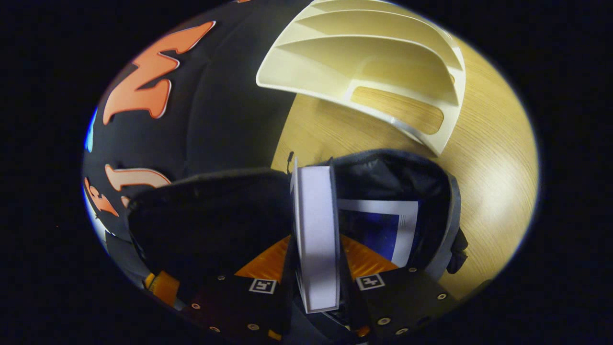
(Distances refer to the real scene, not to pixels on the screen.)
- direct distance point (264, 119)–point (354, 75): 13in
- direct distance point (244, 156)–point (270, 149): 4in
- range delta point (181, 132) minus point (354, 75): 3in
